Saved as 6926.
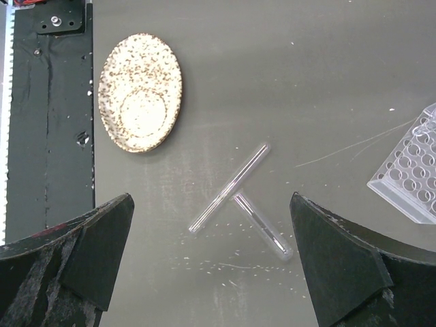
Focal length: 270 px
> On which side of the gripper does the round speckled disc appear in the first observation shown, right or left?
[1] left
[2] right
[1] left
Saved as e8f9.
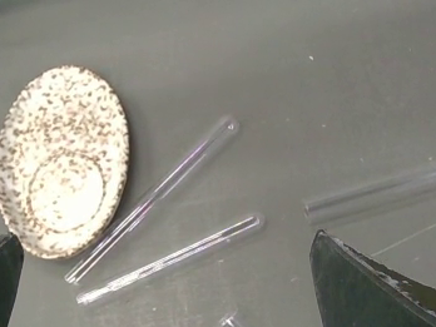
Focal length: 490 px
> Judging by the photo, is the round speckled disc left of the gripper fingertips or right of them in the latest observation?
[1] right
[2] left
[2] left
